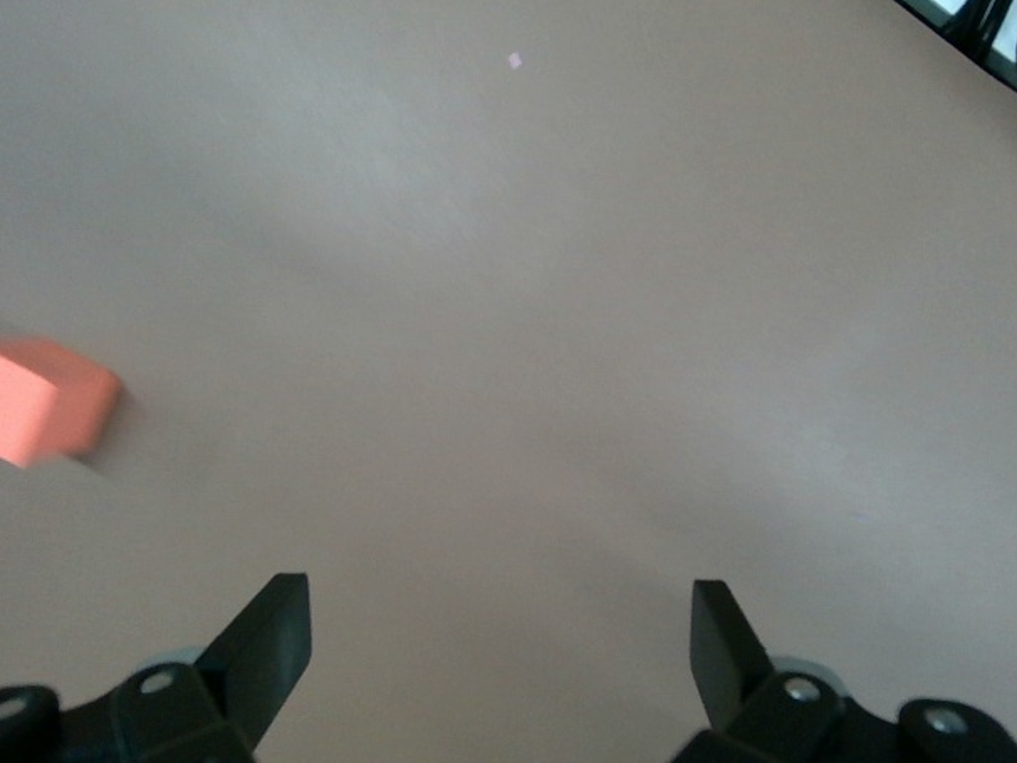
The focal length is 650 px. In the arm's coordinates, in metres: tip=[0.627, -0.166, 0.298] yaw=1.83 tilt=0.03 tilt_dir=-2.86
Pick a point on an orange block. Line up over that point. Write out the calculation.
Orange block: at (57, 394)
Going straight down, the gripper lands at: (529, 429)
Offset right in the picture ~ -0.303 m
Offset up in the picture ~ 0.036 m
Picture right, in the arm's axes = (cos(yaw), sin(yaw)) = (cos(1.83), sin(1.83)) = (-0.256, 0.967)
Picture up, in the arm's axes = (-sin(yaw), cos(yaw)) = (-0.967, -0.256)
Move = offset right * picture right + offset up * picture up = -0.303 * (-0.256, 0.967) + 0.036 * (-0.967, -0.256) = (0.043, -0.302) m
New position = tip + move = (0.627, -0.166) + (0.043, -0.302) = (0.670, -0.468) m
Length of the move = sqrt(0.043**2 + (-0.302)**2) = 0.305 m
Lined up before moving (within 0.02 m)? 0.305 >= 0.02, so no
